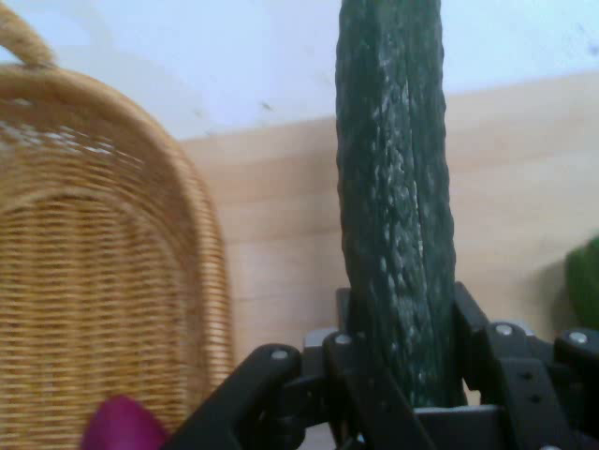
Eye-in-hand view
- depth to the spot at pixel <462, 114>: 308 millimeters.
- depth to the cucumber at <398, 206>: 160 millimeters.
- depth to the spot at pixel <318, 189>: 310 millimeters.
